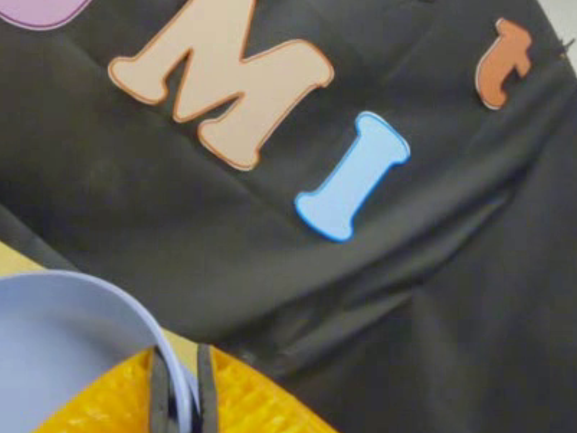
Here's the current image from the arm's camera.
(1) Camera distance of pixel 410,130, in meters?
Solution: roughly 1.067 meters
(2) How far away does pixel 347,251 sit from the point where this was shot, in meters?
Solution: roughly 1.077 meters
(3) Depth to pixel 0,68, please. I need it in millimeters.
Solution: roughly 671 millimeters
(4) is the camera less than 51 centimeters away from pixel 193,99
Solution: no
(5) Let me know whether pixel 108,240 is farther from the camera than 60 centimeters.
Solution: yes
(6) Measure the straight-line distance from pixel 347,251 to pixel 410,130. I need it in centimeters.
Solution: roughly 35.0 centimeters
